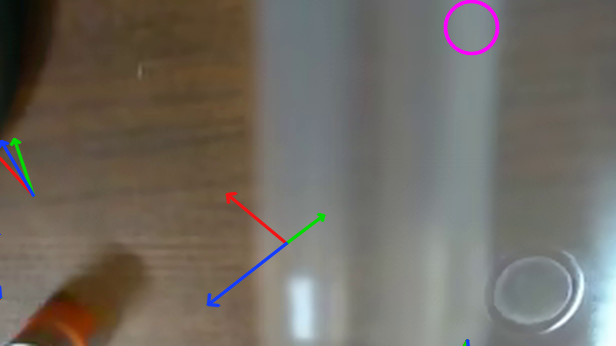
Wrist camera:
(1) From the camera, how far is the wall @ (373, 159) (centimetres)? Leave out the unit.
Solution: 15.1
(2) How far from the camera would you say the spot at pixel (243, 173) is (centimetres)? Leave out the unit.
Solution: 15.6
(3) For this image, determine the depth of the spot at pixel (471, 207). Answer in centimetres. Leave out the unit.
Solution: 15.0
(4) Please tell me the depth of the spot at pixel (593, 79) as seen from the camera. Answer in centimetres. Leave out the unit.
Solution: 13.7
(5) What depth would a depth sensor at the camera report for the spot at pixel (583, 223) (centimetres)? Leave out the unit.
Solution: 14.5
